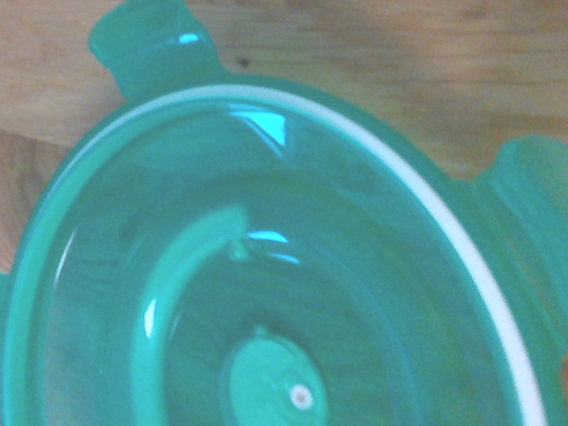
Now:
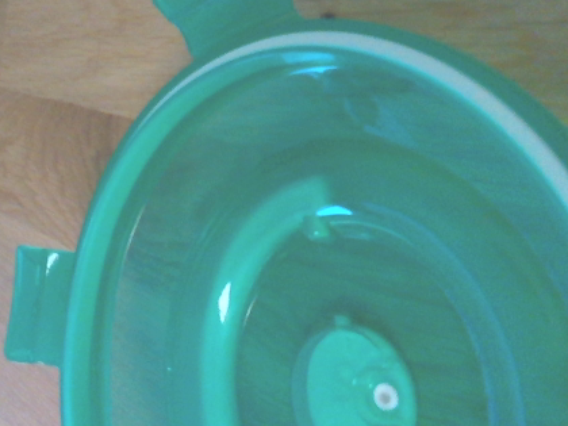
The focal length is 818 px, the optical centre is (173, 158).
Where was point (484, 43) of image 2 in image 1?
[376, 95]
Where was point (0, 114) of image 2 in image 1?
out of view
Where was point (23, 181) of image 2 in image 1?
out of view
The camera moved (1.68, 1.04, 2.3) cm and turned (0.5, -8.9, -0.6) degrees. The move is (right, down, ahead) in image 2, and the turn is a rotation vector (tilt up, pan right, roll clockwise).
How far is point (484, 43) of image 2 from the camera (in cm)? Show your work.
Same point in image 1: (376, 95)
Lens distortion: small
With the camera's turn undone = (376, 95) rotated by (-0.5, 8.9, 0.6) degrees = (518, 102)
Shift in y = 102 − 43 = 59 px
Pixels from centre = 102 − 158 = -56 px
Depth = (focal length × move down − pixels from centre × move ahead) ÷ shift = (818 × 1.04 − (-56) × 2.3) ÷ 59 = (850.72 − (-128.8)) ÷ 59 = 979.52 ÷ 59 = 16.6 cm
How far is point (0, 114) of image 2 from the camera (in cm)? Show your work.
Same point in image 1: out of view, so can't triangulate
Estimated depth ≈ 34.0 cm
